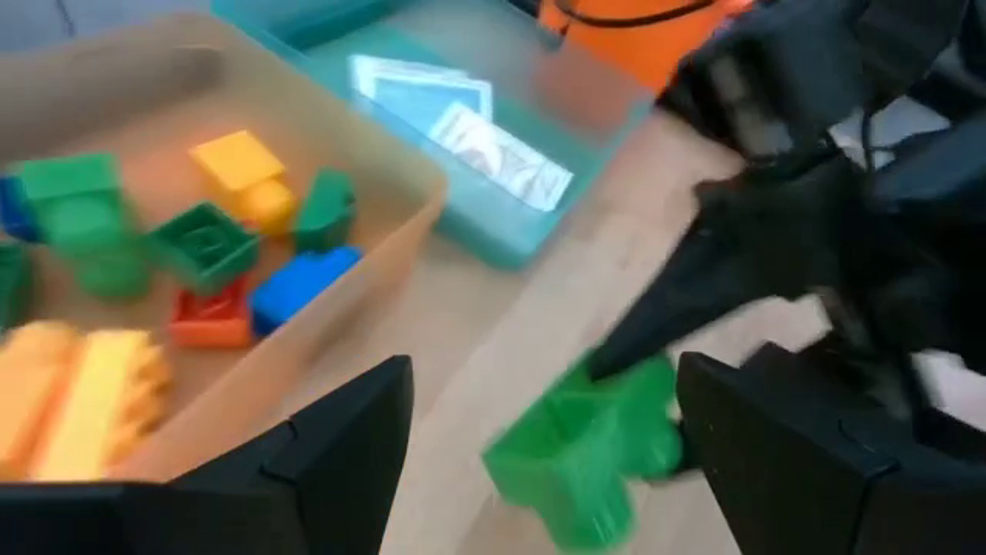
fingertips → the teal translucent tray near <570, 105> = 13.5 in.
the green brick near <327, 215> L/R = Left.
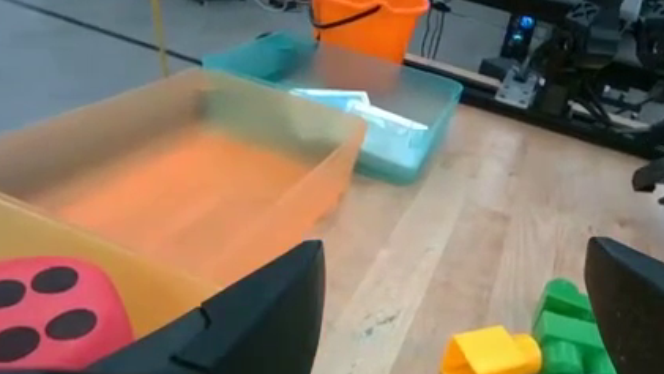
fingertips → the red die = 7.3 in.
